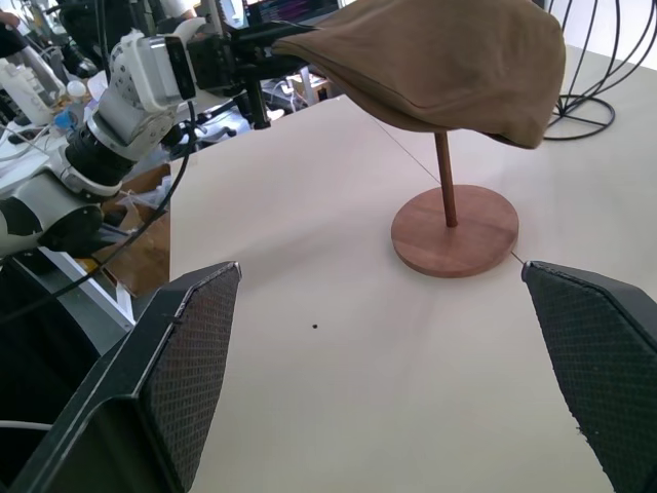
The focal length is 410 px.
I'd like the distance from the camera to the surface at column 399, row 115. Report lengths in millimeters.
Close to 295 millimeters.
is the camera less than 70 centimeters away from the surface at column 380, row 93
Yes
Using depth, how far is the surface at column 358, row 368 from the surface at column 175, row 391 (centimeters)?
Approximately 33 centimeters.
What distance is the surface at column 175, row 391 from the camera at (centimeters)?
It's 6 centimeters away.
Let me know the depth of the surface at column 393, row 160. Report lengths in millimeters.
It's 617 millimeters away.
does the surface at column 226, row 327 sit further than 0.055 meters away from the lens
Yes
